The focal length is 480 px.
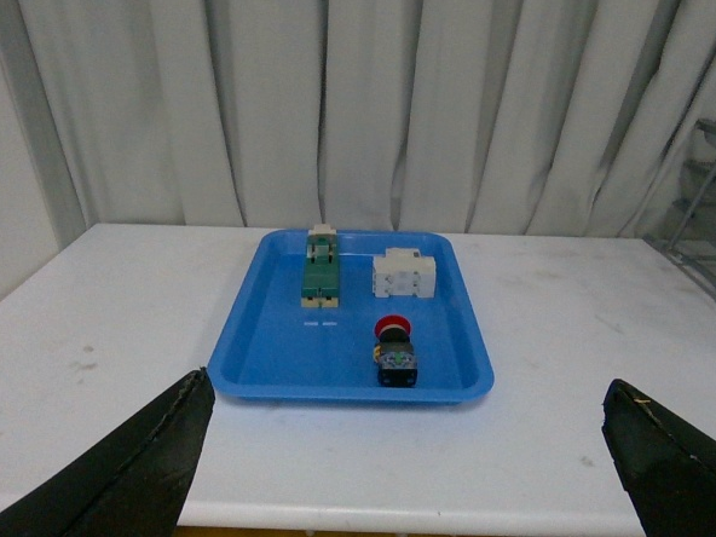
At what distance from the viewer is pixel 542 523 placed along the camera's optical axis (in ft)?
1.17

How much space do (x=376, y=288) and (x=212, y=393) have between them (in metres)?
0.49

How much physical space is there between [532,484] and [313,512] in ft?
0.57

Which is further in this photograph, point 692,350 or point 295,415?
point 692,350

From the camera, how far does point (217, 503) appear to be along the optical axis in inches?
14.25

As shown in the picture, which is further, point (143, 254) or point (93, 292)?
point (143, 254)

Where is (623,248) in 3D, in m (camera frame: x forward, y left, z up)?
(0.737, -0.407, 0.031)

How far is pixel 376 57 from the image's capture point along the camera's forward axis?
1.992ft

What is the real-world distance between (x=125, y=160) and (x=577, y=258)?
26.86 inches

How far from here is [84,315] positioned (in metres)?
0.57

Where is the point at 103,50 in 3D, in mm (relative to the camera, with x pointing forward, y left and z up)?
(621, 330, 283)

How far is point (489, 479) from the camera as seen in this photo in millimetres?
385

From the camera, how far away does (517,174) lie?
69.9 centimetres

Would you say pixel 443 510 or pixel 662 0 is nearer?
pixel 443 510

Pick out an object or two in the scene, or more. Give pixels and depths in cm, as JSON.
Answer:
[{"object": "blue tray", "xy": [261, 357], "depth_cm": 50.5}, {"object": "button", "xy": [393, 352], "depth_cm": 45.6}]

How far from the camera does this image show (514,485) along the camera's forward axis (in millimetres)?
379

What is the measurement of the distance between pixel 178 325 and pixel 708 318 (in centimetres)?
63.7

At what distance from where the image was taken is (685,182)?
68.9 centimetres
